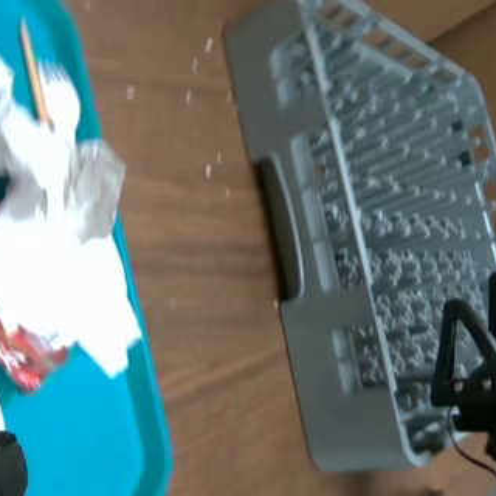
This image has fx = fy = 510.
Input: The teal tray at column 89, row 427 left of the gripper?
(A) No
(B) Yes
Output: (B) Yes
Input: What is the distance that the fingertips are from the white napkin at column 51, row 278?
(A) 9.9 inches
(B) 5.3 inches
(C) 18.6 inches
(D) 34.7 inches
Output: (A) 9.9 inches
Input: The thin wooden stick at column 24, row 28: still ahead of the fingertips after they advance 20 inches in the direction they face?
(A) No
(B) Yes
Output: (A) No
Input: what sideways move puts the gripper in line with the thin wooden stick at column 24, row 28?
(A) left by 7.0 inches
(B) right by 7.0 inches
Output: (A) left by 7.0 inches
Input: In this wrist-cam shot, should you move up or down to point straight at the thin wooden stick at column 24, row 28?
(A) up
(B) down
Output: (A) up
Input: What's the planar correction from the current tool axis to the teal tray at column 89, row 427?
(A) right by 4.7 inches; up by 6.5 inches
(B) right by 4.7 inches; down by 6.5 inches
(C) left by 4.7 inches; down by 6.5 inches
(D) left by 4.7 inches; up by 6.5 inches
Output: (C) left by 4.7 inches; down by 6.5 inches
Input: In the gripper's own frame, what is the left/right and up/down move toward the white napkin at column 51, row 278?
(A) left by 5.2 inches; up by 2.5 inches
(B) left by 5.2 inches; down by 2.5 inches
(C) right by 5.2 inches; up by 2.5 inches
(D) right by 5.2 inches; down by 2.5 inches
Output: (B) left by 5.2 inches; down by 2.5 inches
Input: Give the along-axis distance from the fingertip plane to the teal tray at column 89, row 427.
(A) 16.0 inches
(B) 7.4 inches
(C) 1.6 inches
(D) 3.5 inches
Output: (B) 7.4 inches
